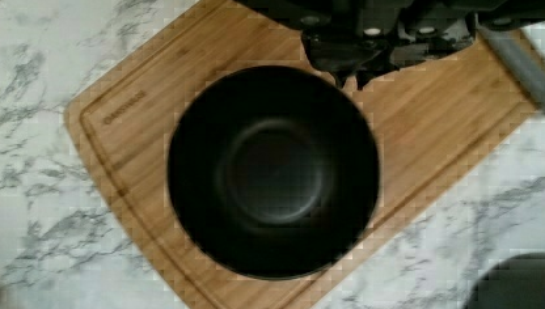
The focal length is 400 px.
<question>Taking 160 mm as the threshold, is the spot at x=274, y=263 beyond it from the camera? Reply YES or NO.</question>
<answer>YES</answer>
<question>the spot at x=33, y=288 vs the spot at x=363, y=218, which is further away
Tell me briefly.</question>
<answer>The more distant is the spot at x=33, y=288.</answer>
<question>Does the gap between the lens and the spot at x=13, y=165 exceed 200 mm? Reply YES or NO.</question>
<answer>YES</answer>
<question>how far away is the spot at x=359, y=178 from the camera in this shot
Tell me briefly.</question>
<answer>335 mm, roughly.</answer>
